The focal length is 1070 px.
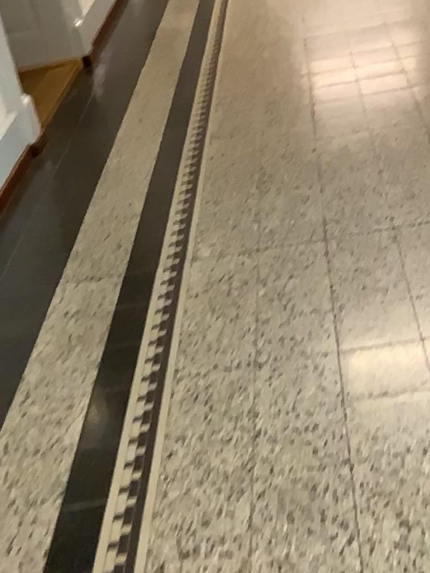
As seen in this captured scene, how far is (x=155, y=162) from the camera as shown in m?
3.96

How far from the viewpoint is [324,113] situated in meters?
3.99

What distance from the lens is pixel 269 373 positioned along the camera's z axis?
101 inches

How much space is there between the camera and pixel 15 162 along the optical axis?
417cm

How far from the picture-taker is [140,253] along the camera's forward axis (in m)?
3.30

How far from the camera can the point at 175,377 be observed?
2.64 metres

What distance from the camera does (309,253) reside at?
10.0ft

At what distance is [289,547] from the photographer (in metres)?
2.05
